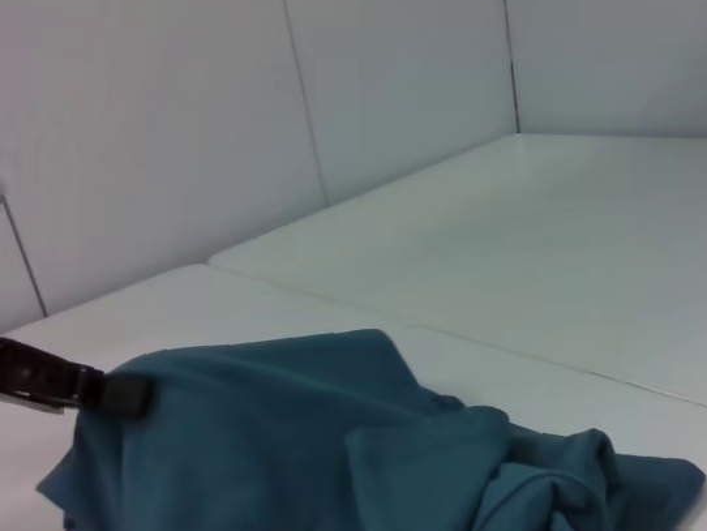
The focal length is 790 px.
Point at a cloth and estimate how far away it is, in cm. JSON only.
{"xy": [303, 453], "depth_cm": 40.8}
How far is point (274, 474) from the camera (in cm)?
39.7
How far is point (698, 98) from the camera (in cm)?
104.2
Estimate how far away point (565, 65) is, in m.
1.154
